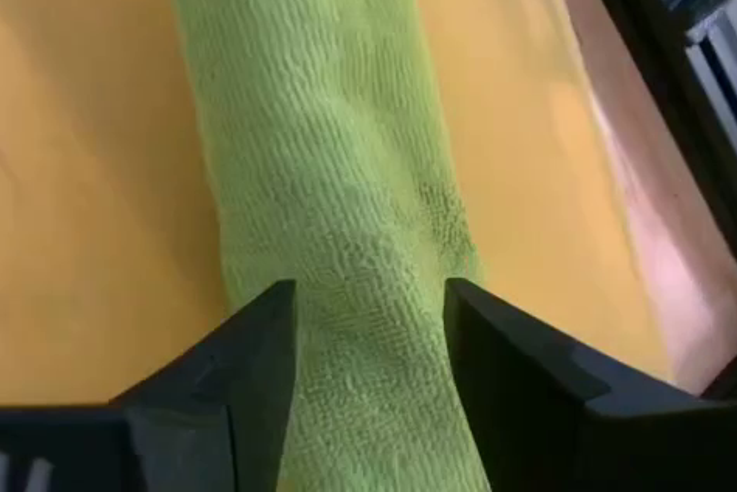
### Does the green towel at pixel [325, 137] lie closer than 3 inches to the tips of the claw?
Yep.

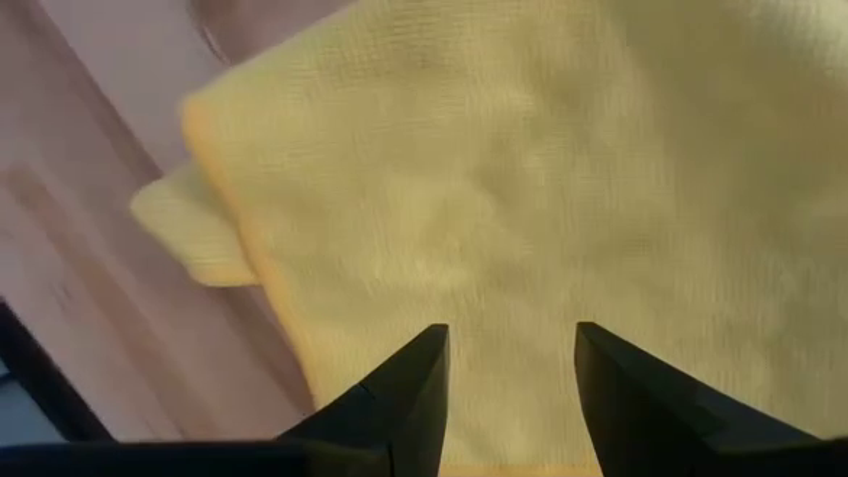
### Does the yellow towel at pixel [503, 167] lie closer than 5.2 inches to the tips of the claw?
Yep.

